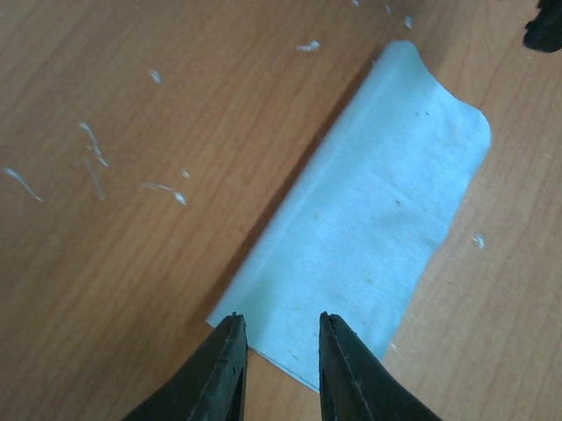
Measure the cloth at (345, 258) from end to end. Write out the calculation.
True size ≈ 14.1 cm
Edge pixels: (277, 365), (450, 95)
Size in pixels = √((450 − 277)² + (365 − 95)²) = 321 px
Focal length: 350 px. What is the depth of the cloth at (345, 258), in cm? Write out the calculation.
Distance from the camera = focal length × true size ÷ size in pixels = 350 × 14.1 ÷ 321 = 15.4 cm
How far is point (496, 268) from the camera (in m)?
0.146
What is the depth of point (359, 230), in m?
0.142
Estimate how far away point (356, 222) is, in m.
0.143
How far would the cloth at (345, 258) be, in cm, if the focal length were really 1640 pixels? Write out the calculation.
Distance from the camera = focal length × true size ÷ size in pixels = 1640 × 14.1 ÷ 321 = 72.0 cm
